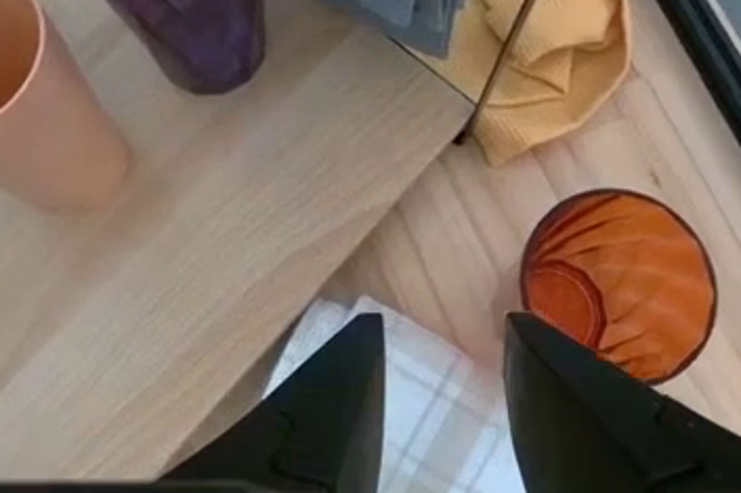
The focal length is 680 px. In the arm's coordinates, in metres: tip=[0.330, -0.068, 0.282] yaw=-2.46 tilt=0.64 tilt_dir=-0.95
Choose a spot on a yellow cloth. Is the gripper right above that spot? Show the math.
Yellow cloth: at (565, 51)
Where the gripper would land: (389, 393)
Gap right in the picture ≈ 0.114 m
Gap up in the picture ≈ 0.213 m
Picture right, in the arm's axes = (cos(yaw), sin(yaw)) = (cos(-2.46), sin(-2.46)) = (-0.777, -0.630)
Picture up, in the arm's axes = (-sin(yaw), cos(yaw)) = (0.630, -0.777)
Move = gap right × picture right + gap up × picture up = 0.114 × (-0.777, -0.630) + 0.213 × (0.630, -0.777) = (0.046, -0.237) m
Target = tip + move = (0.330, -0.068) + (0.046, -0.237) = (0.376, -0.305) m
Distance to move = √(0.046² + (-0.237)²) = 0.241 m
Lined up (within 0.02 m)? 0.241 ≥ 0.02, so no
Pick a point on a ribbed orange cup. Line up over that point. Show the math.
Ribbed orange cup: at (616, 286)
Where the gripper would land: (389, 393)
Gap right in the picture ≈ 0.131 m
Gap up in the picture ≈ 0.060 m
Picture right, in the arm's axes = (cos(yaw), sin(yaw)) = (cos(-2.46), sin(-2.46)) = (-0.777, -0.630)
Picture up, in the arm's axes = (-sin(yaw), cos(yaw)) = (0.630, -0.777)
Move = gap right × picture right + gap up × picture up = 0.131 × (-0.777, -0.630) + 0.060 × (0.630, -0.777) = (-0.064, -0.129) m
Target = tip + move = (0.330, -0.068) + (-0.064, -0.129) = (0.266, -0.197) m
Distance to move = √((-0.064)² + (-0.129)²) = 0.144 m
Lined up to begin with (within 0.02 m)? 0.144 ≥ 0.02, so no
